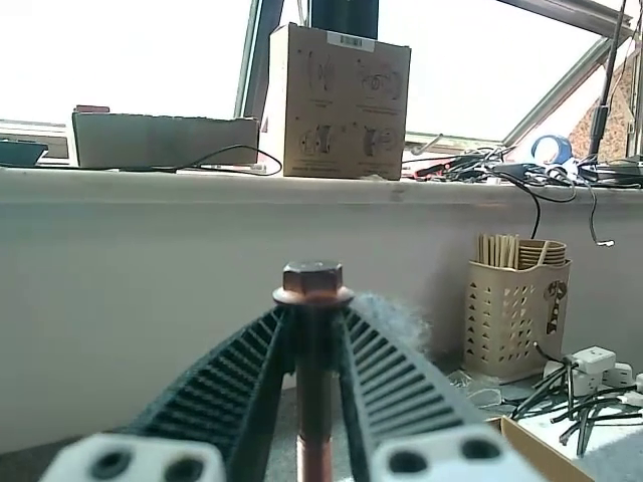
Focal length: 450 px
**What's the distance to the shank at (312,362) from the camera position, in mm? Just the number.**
118

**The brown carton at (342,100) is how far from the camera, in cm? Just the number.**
59.8

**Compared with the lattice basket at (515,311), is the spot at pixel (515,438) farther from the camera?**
nope

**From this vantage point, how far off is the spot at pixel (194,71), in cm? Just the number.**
91.7

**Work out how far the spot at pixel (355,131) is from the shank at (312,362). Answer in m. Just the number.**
0.531

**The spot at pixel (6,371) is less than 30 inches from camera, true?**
yep

